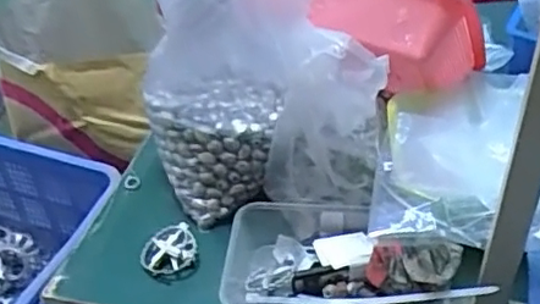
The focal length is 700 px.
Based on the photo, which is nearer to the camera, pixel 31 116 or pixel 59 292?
pixel 59 292

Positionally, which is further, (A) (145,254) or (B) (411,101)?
(B) (411,101)

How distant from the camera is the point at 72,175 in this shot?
122.0 cm

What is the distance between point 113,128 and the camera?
1324mm

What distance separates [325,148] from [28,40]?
1016 mm

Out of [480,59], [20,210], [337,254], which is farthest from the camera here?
[20,210]

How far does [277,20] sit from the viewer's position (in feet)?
2.472

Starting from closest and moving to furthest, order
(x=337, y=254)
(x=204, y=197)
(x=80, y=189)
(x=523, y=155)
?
(x=523, y=155) < (x=337, y=254) < (x=204, y=197) < (x=80, y=189)

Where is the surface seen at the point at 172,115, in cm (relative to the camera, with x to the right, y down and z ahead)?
(-11.1, -4.1, 82.0)

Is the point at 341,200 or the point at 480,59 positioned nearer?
the point at 341,200

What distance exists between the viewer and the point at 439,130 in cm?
80.8

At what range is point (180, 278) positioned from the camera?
0.766m

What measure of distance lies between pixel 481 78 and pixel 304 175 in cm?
27.1

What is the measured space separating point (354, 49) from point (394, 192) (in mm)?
157

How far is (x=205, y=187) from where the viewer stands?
821mm

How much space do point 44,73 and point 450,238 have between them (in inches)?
35.06

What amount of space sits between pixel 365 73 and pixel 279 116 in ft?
0.514

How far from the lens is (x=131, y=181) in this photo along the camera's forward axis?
89.8cm

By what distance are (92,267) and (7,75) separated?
0.711 metres

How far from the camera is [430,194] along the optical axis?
0.699 m

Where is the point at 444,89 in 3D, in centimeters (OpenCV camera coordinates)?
(21.4, -7.6, 86.6)

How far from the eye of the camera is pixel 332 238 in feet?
2.466

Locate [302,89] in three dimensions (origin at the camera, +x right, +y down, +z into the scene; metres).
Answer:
(0.034, -0.063, 0.730)
